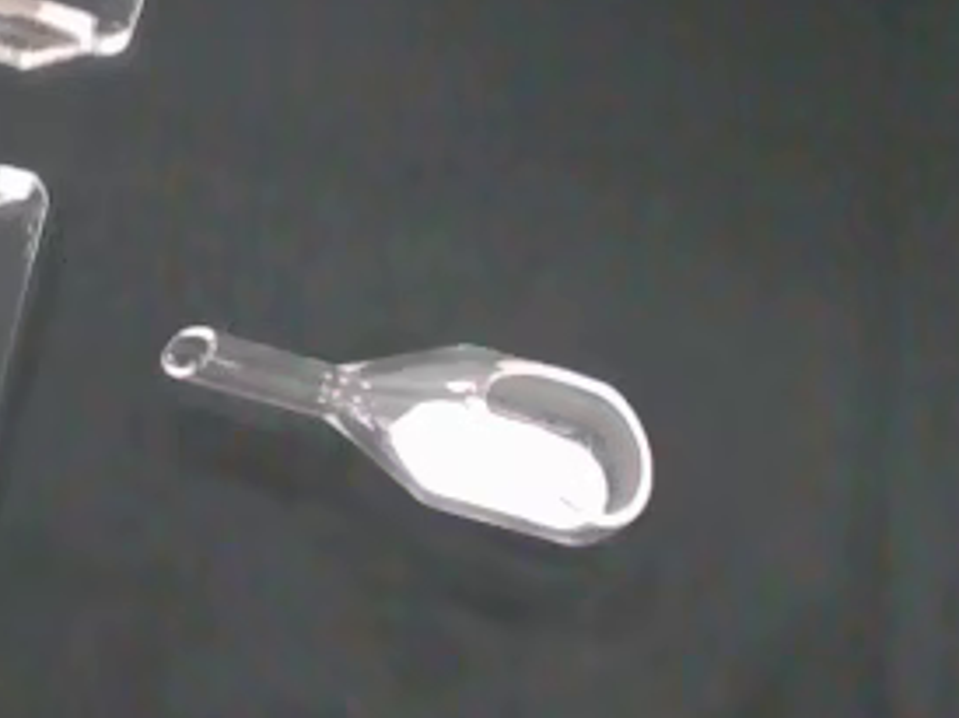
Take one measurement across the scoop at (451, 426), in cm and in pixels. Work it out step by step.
True span ≈ 10.8 cm
Opposite edges: (166, 350), (653, 480)
Span in pixels = sqrt((653 - 166)^2 + (480 - 350)^2) = 504 px
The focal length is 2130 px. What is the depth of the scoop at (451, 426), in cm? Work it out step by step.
Depth = focal length * true span / span in pixels = 2130 * 10.8 / 504 = 45.6 cm
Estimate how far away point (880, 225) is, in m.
0.524
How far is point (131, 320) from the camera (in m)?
0.454
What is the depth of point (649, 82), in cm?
52.5
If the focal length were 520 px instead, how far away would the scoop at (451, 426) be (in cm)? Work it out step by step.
Depth = focal length * true span / span in pixels = 520 * 10.8 / 504 = 11.1 cm
